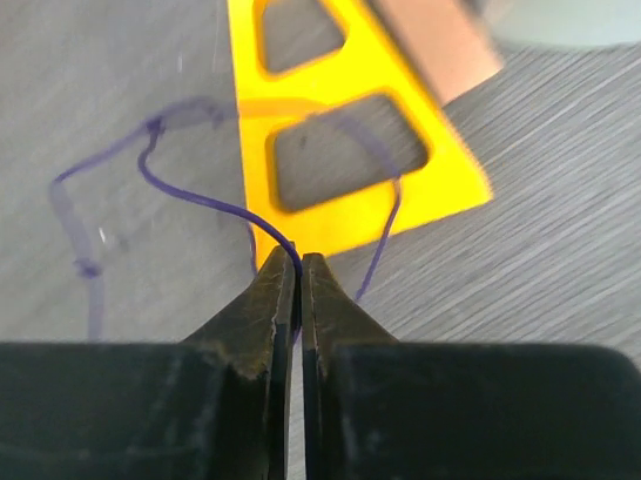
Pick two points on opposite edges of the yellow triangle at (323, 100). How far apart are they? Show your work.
Actual size: about 7.3 cm
Endpoints: (242, 158), (397, 49)
Apparent size = sqrt((397 - 242)^2 + (158 - 49)^2) = 189 px
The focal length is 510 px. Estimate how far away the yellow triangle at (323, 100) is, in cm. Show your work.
Depth = focal length * actual size / apparent size = 510 * 7.3 / 189 = 19.7 cm
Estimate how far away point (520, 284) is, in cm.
20.2
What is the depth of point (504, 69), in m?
0.20
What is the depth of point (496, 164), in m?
0.20
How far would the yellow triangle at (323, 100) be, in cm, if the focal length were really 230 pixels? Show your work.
Depth = focal length * actual size / apparent size = 230 * 7.3 / 189 = 8.9 cm
